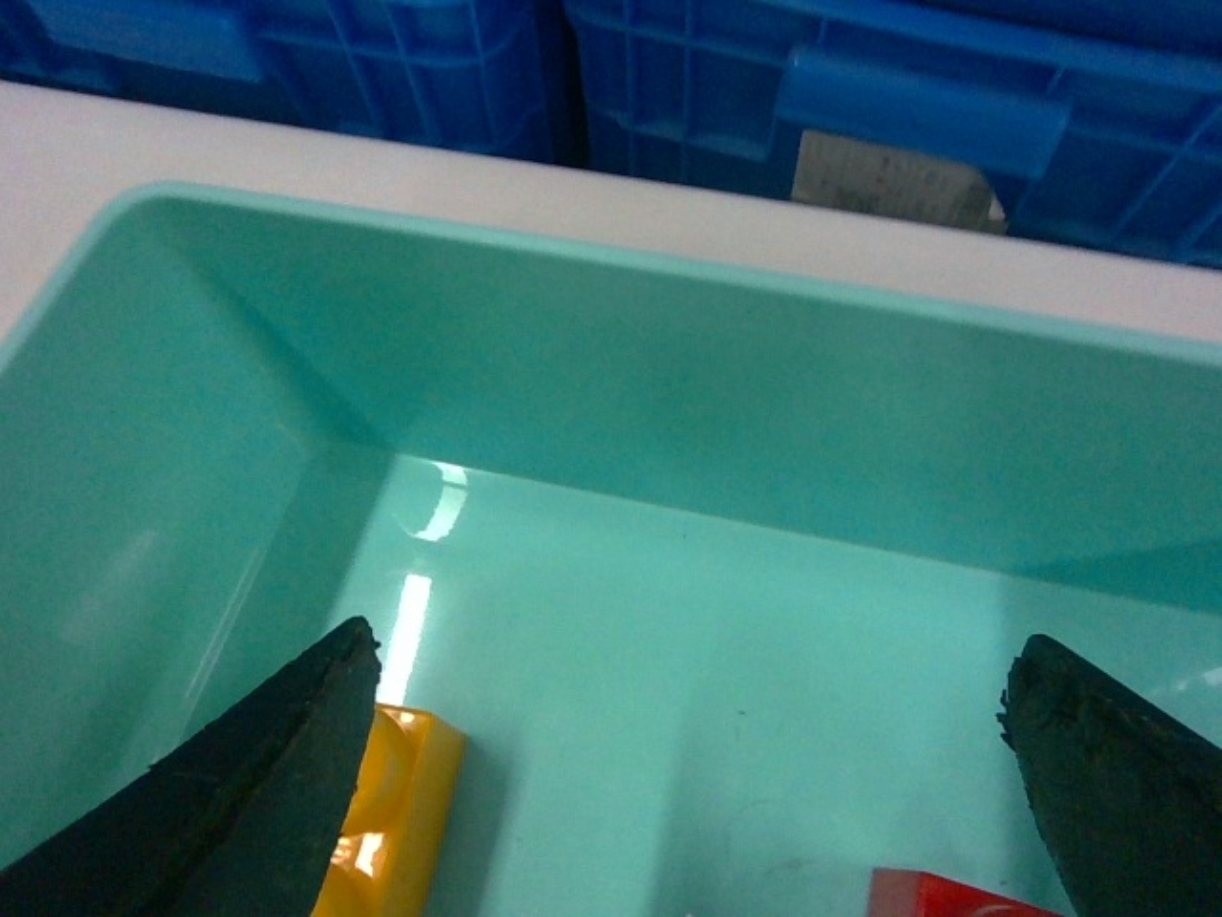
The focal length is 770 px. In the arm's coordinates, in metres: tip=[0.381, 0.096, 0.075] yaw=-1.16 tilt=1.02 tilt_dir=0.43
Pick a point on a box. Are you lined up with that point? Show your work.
Box: pixel (575, 365)
Spot straight below the gripper: (670, 769)
Offset right in the image ≈ -0.024 m
Offset up in the image ≈ 0.081 m
Image right, in the arm's axes = (cos(yaw), sin(yaw)) = (cos(-1.16), sin(-1.16)) = (0.399, -0.917)
Image up, in the arm's axes = (-sin(yaw), cos(yaw)) = (0.917, 0.399)
Move = offset right * image right + offset up * image up = -0.024 * (0.399, -0.917) + 0.081 * (0.917, 0.399) = (0.065, 0.054) m
Goal = tip + move = (0.381, 0.096) + (0.065, 0.054) = (0.446, 0.150) m
Distance to move = sqrt(0.065^2 + 0.054^2) = 0.085 m
Lined up (within 0.02 m)? 0.085 >= 0.02, so no
